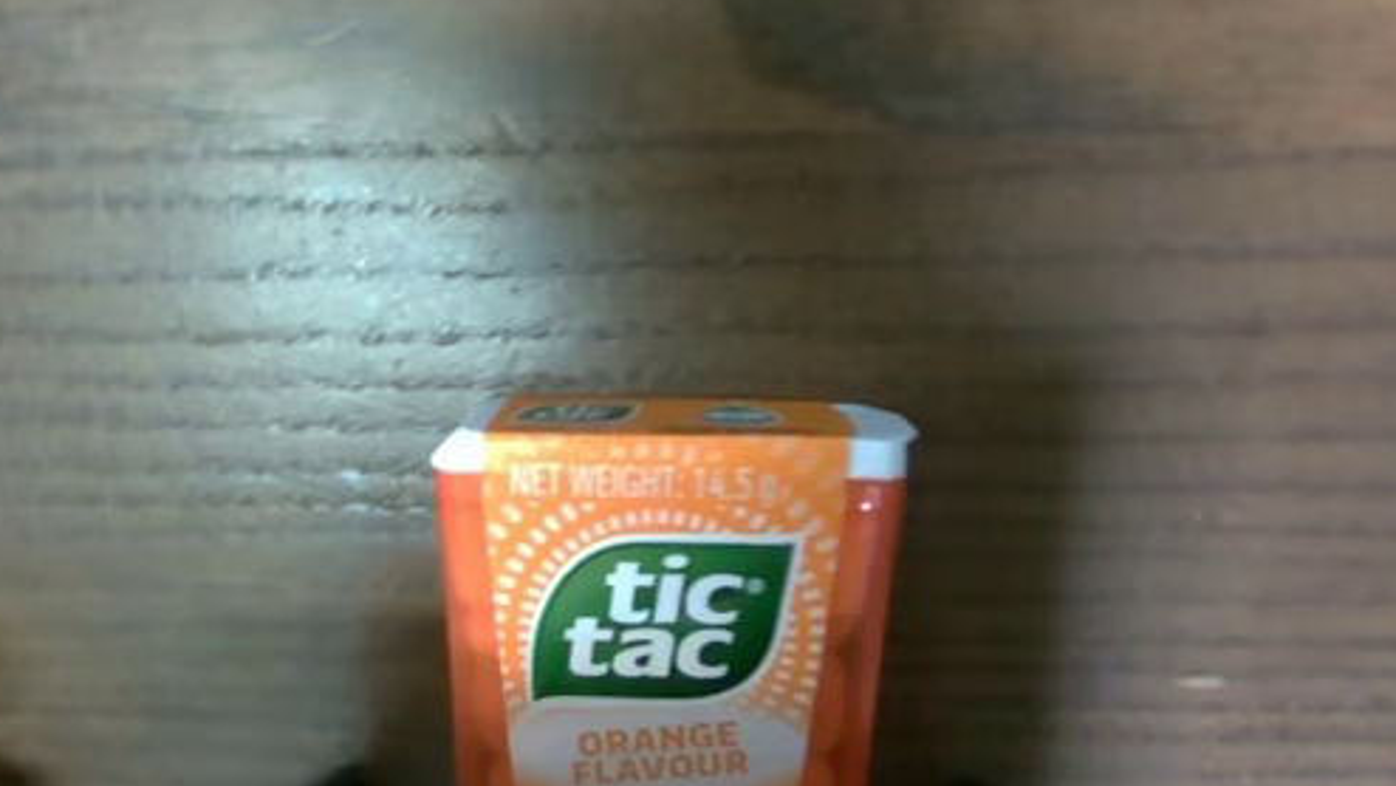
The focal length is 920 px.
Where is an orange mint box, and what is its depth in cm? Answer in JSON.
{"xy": [668, 524], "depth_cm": 7.4}
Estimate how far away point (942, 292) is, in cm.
8.1
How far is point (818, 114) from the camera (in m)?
0.076
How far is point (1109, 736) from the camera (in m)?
0.093
